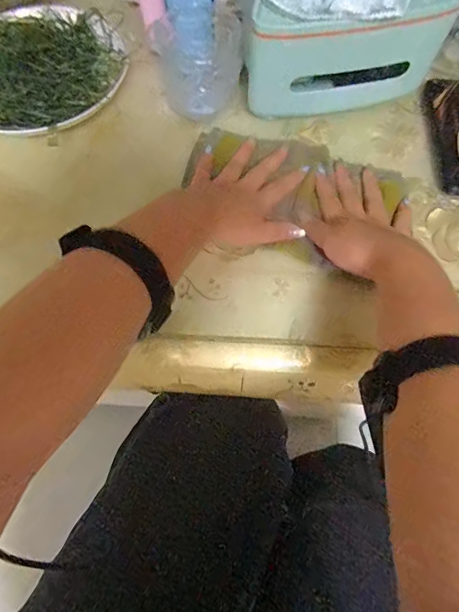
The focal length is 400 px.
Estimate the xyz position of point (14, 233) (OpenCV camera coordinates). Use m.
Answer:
(-0.216, -0.073, 0.393)

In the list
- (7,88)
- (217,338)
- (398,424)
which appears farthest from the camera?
(7,88)

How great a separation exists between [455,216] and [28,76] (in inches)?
18.32

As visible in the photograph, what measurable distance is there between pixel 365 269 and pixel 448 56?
1.107ft

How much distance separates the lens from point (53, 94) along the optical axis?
397 millimetres

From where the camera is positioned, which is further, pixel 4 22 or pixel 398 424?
pixel 4 22

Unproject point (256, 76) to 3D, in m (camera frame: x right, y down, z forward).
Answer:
(0.026, -0.225, 0.373)

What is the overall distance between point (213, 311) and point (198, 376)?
0.192 ft

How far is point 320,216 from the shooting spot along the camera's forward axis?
371mm

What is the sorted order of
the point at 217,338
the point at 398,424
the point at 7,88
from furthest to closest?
1. the point at 7,88
2. the point at 217,338
3. the point at 398,424

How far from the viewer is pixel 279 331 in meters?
0.36

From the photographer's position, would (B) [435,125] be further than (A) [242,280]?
Yes

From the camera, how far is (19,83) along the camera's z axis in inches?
15.60

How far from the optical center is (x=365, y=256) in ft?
1.09

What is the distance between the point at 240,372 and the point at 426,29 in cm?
35.9

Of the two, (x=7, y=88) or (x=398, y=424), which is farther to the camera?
(x=7, y=88)

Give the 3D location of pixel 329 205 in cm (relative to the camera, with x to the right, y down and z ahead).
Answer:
(9.4, -9.6, 37.7)

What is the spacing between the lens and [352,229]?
0.35 m

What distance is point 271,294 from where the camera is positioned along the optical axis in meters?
0.37

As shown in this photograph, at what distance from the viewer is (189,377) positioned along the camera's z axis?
0.37 metres

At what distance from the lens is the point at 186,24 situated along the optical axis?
393 millimetres

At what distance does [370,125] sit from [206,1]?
0.710 feet

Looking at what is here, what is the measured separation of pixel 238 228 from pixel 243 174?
62mm
